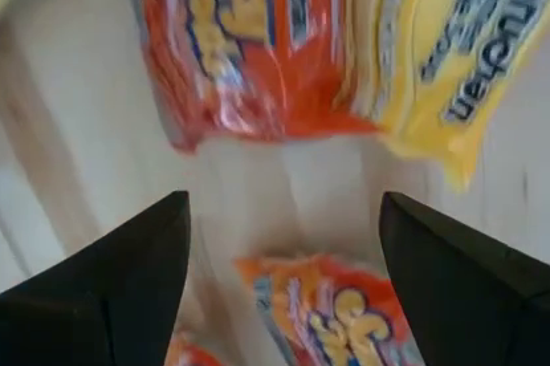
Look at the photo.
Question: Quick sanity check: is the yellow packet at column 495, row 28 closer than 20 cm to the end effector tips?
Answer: Yes

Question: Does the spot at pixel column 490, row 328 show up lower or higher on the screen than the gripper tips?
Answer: Lower

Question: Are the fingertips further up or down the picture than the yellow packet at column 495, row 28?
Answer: Down

